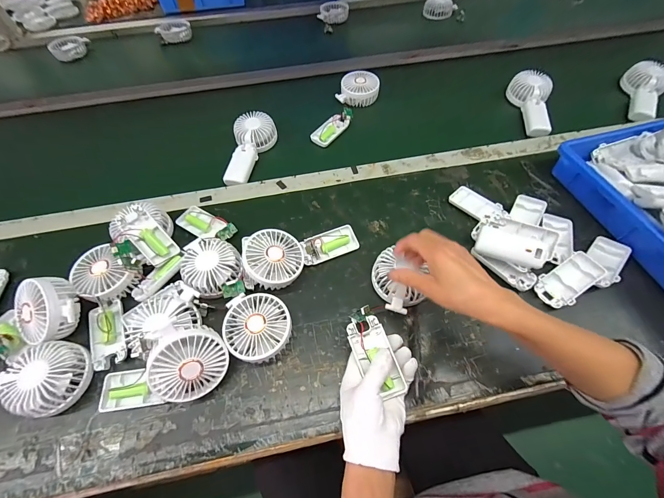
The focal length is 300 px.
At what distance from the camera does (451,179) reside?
1.935 ft

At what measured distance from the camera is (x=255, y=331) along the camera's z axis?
391mm

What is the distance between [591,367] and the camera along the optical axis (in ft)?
0.968

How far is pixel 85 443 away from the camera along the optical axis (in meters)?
0.372

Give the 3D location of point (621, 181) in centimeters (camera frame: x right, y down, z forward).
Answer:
(47.3, -11.0, 49.5)

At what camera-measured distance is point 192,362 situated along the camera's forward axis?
35.8 cm

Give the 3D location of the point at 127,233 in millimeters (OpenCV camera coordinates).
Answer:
(-308, -24, 457)

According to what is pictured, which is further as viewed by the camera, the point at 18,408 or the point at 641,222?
the point at 641,222

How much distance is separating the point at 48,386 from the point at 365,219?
490 mm

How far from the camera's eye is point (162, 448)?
14.35 inches

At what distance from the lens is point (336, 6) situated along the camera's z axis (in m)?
1.015

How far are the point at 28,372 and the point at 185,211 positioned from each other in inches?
11.65

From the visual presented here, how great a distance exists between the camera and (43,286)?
39.7cm

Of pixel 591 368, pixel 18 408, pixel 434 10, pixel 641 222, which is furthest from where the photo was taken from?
pixel 434 10

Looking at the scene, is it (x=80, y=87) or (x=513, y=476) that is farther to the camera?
(x=80, y=87)

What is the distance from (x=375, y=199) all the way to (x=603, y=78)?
794 mm

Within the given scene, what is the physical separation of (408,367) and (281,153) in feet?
1.885

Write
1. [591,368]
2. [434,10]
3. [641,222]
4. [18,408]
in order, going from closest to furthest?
[591,368]
[18,408]
[641,222]
[434,10]

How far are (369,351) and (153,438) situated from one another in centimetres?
28.5

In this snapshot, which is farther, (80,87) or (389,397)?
(80,87)

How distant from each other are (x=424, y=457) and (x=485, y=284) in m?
0.346

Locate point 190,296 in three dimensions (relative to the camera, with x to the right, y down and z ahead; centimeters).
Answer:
(-19.8, 6.7, 42.5)

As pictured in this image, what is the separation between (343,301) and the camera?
1.499 feet
